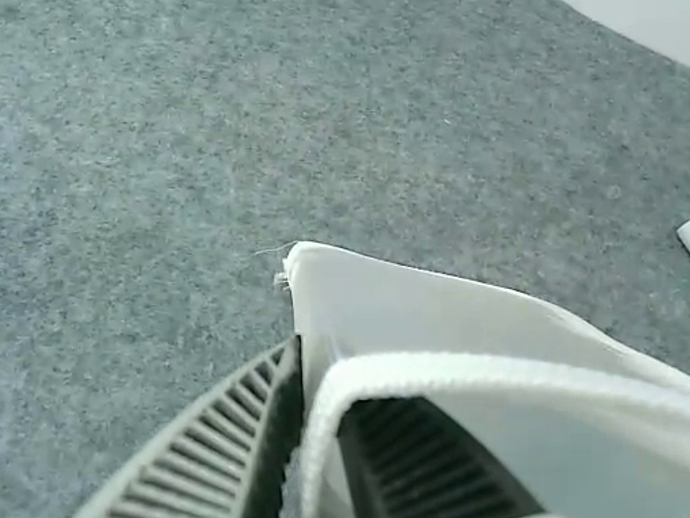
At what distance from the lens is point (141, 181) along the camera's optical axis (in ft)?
1.118

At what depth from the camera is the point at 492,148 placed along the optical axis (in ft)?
1.277

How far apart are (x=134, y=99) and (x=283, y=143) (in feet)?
0.292

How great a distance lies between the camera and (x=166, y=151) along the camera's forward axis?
1.166 feet

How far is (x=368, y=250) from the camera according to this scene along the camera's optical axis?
1.117 feet

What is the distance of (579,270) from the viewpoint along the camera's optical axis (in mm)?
352

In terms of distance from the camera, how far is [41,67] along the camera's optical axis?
0.364m

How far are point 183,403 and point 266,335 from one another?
1.95 inches

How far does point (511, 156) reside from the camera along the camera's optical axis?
0.388 metres

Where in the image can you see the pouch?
[510, 343]

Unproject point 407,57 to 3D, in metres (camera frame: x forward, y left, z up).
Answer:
(0.417, -0.042, 0.135)

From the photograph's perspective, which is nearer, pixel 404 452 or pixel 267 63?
pixel 404 452

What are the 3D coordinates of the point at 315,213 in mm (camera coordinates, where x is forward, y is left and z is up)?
(348, 17, 26)

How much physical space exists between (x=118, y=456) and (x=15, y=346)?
0.070 metres

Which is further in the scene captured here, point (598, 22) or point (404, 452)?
point (598, 22)

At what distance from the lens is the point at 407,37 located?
427 mm

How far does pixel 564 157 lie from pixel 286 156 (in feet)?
0.588
